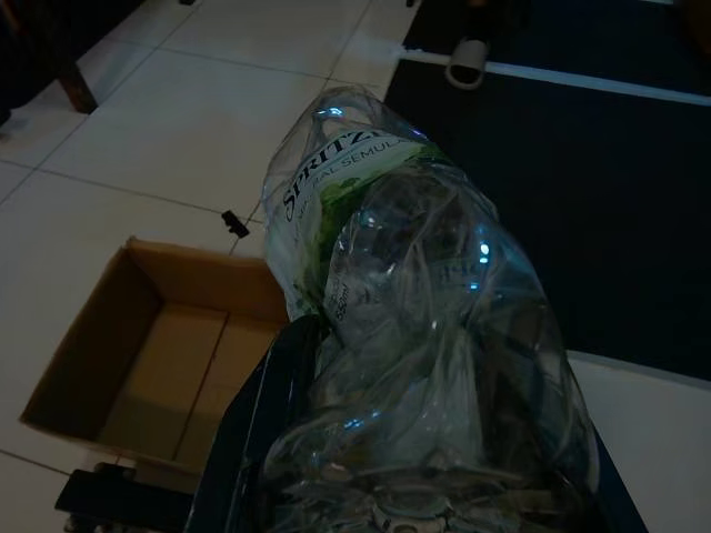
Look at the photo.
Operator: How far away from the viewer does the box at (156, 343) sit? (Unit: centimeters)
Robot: 79.0 centimeters
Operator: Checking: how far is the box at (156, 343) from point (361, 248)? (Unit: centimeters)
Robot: 80.4 centimeters
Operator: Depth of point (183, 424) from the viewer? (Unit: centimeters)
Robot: 71.6 centimeters
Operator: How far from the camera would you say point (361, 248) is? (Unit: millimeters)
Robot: 82 millimeters
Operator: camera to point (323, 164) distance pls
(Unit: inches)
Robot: 4.1 inches
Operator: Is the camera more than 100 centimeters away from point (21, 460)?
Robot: No
